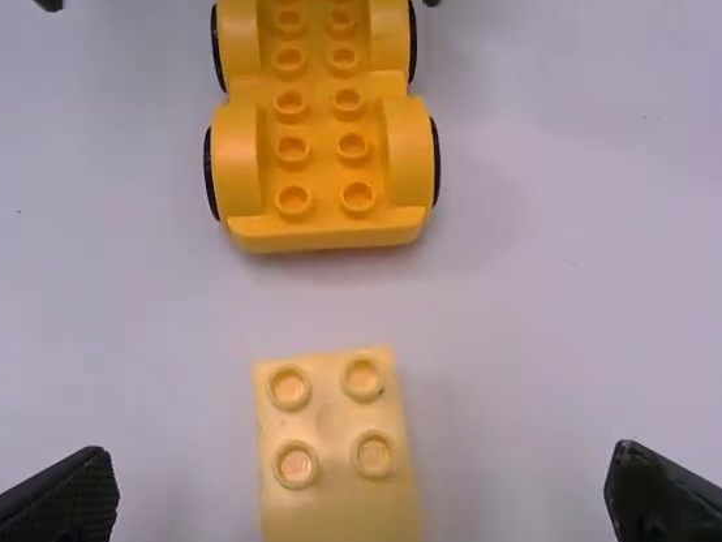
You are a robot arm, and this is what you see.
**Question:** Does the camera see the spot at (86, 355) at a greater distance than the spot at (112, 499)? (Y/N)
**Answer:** Y

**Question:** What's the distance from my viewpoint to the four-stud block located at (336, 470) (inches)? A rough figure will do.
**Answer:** 4

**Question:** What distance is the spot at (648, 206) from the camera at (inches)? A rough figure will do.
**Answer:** 6

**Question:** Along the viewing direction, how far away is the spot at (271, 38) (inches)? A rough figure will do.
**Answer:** 6

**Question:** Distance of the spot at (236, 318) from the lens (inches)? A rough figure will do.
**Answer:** 5

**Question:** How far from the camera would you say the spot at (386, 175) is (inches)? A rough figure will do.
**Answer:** 5

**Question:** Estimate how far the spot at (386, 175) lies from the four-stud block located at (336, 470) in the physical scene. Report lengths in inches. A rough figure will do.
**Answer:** 3

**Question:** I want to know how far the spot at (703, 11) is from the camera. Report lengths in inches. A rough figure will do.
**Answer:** 8

